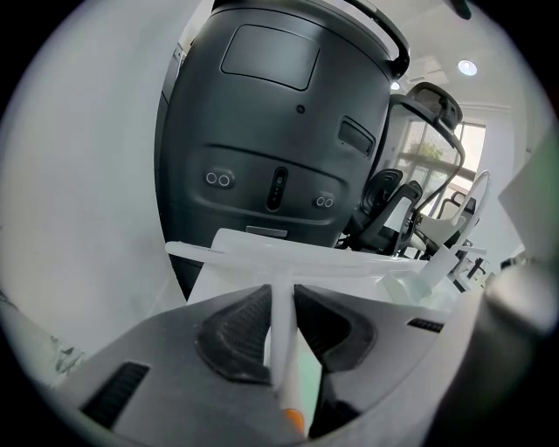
Query: Next: the spot at pixel (210, 223) or the big dark machine @ (280, 131), which is closer to the camera?
Result: The big dark machine @ (280, 131) is nearer the lens.
Query: From where the camera stands, is the spot at pixel (204, 224) or the spot at pixel (237, 237) closer?
Result: That would be the spot at pixel (237, 237).
Query: What's the range from the camera to the spot at pixel (263, 195)? Round it.
Result: 26 centimetres from the camera.
Query: Work out how far the spot at pixel (237, 246) is from the camera's viewpoint. Round it.
Result: I'd estimate 14 centimetres.
Query: Give me the range from the camera to the spot at pixel (346, 261). Round it.
Result: The spot at pixel (346, 261) sits about 17 centimetres away.
Query: How far away from the viewer does the spot at pixel (360, 115) sit? Round it.
Result: Around 21 centimetres.
Query: For the log: distance between the big dark machine @ (280, 131) and the spot at pixel (210, 223)? Round it.
Result: I get 23 centimetres.
